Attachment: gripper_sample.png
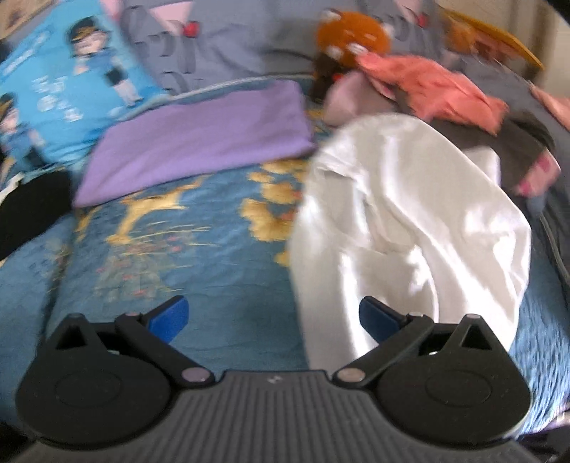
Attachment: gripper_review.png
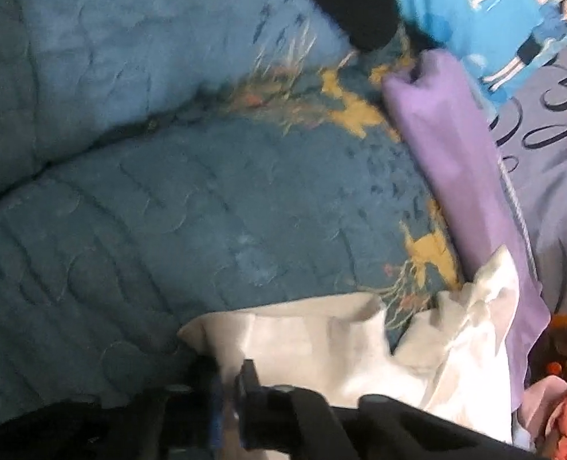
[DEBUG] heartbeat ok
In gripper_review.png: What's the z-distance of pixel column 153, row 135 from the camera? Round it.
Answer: 21 cm.
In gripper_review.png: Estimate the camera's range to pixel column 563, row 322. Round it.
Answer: 60 cm.
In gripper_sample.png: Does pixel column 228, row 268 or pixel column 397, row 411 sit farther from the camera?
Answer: Pixel column 228, row 268.
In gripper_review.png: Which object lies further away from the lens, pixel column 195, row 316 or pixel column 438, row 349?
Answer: Pixel column 438, row 349.
